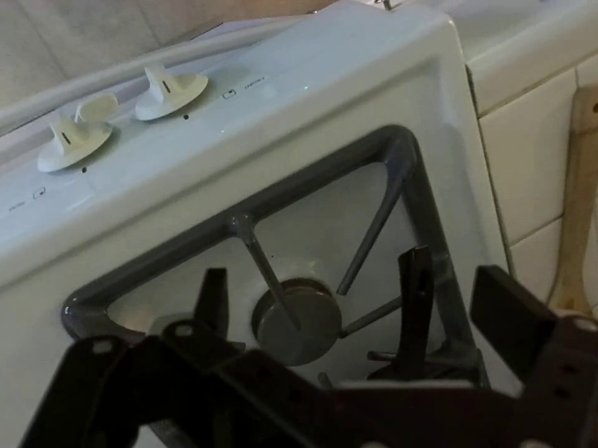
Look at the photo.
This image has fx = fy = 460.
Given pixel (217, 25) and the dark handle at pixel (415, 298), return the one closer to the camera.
The dark handle at pixel (415, 298) sits closer.
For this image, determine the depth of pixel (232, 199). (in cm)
Maybe 28.7 cm.
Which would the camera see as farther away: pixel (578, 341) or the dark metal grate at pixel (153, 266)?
The dark metal grate at pixel (153, 266) is the farther one.
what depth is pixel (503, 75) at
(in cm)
About 30.9 cm from the camera.
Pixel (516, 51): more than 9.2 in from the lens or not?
Yep.
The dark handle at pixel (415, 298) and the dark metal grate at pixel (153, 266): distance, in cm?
Straight line: 17.0 cm.
